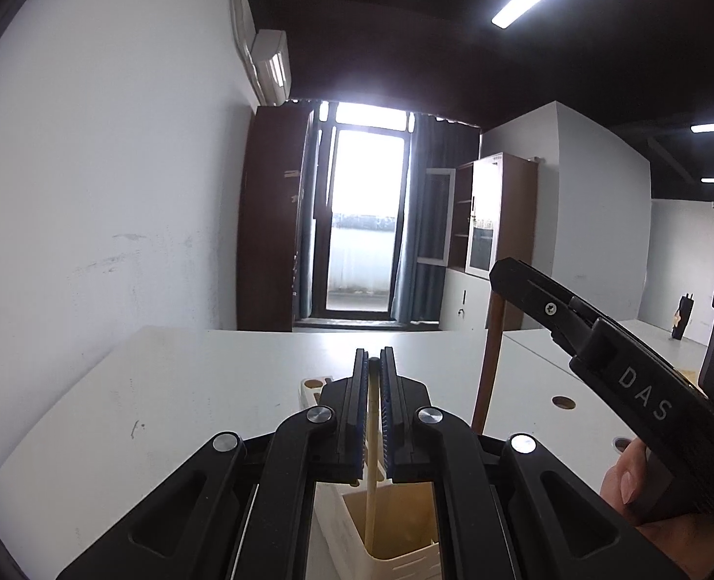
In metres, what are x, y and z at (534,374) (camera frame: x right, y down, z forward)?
(0.430, 0.209, 0.621)

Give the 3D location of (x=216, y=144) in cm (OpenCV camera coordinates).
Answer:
(-75.5, -76.3, 133.1)

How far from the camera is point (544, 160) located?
6.154 ft

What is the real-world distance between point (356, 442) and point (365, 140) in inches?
130.85

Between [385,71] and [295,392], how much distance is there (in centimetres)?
277.0

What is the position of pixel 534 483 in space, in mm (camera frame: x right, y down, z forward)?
(40, 45, 50)

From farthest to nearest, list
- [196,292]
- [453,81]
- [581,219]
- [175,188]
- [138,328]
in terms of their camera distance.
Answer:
[453,81] > [581,219] > [196,292] > [175,188] > [138,328]

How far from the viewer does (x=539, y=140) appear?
1.912m

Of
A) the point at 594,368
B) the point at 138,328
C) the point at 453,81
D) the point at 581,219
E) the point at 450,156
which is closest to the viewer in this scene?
the point at 594,368

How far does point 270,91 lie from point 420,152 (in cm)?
164.4

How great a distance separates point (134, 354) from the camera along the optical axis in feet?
1.845

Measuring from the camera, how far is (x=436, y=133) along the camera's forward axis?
2.804 metres

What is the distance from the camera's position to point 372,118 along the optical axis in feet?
9.513

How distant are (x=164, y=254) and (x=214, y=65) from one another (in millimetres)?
918

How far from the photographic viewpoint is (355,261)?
323.9 centimetres

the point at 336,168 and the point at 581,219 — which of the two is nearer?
the point at 581,219

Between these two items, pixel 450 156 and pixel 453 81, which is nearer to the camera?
pixel 453 81

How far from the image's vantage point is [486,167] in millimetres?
2166

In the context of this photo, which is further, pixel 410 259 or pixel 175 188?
pixel 410 259

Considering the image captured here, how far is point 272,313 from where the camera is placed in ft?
7.149

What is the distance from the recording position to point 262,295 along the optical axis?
2.139 m

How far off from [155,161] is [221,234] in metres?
0.894

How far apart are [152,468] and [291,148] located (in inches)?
81.64
